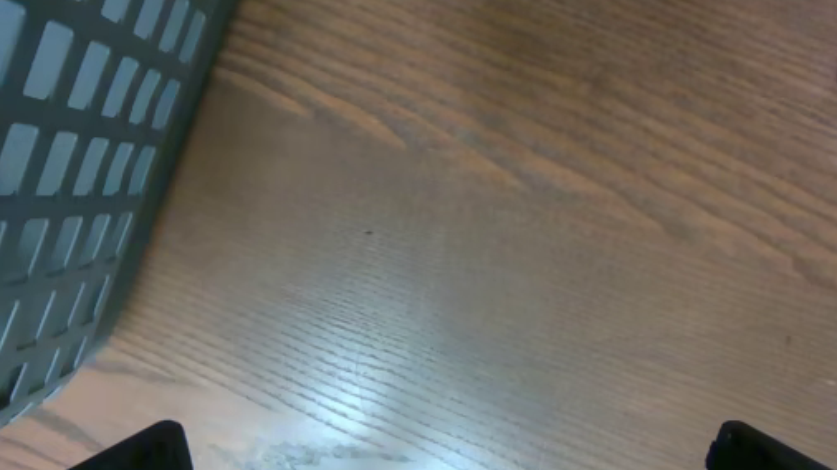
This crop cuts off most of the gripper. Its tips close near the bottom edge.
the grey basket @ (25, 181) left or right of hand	left
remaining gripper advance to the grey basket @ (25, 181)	4 in
